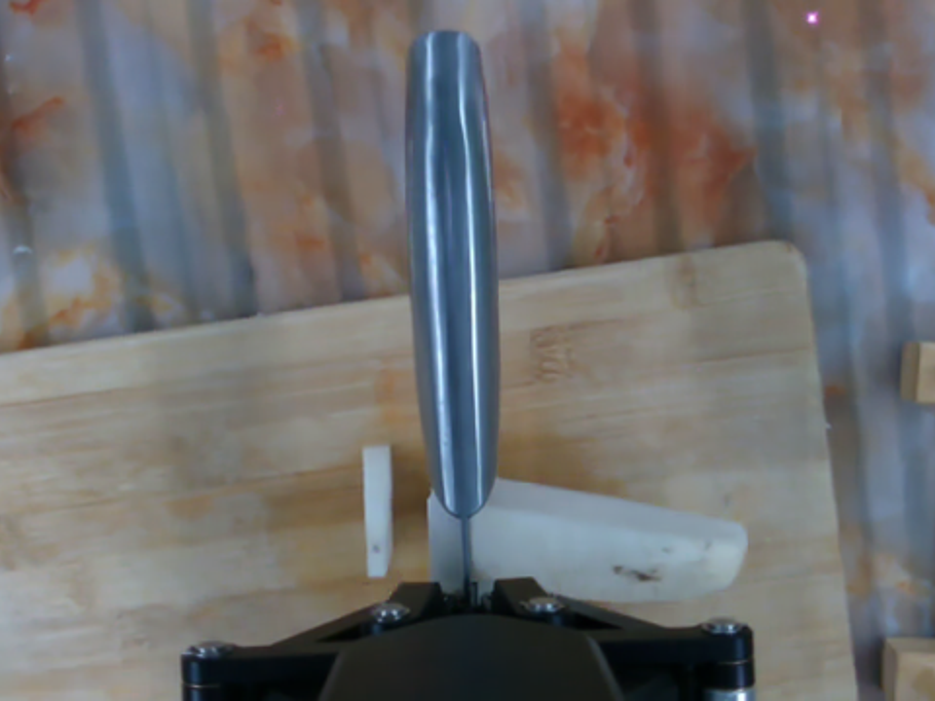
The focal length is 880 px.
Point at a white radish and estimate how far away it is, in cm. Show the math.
Location: (378, 474)
Edge pixels: (377, 446), (381, 577)
Apparent size = sqrt((381 - 377)^2 + (577 - 446)^2) = 131 px
Physical size ≈ 4.7 cm
Depth = focal length * physical size / apparent size = 880 * 4.7 / 131 = 31.6 cm
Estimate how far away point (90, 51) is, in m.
0.328
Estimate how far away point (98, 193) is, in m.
0.332
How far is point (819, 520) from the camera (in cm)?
31.8
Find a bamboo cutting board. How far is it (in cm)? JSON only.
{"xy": [127, 468], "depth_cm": 32.2}
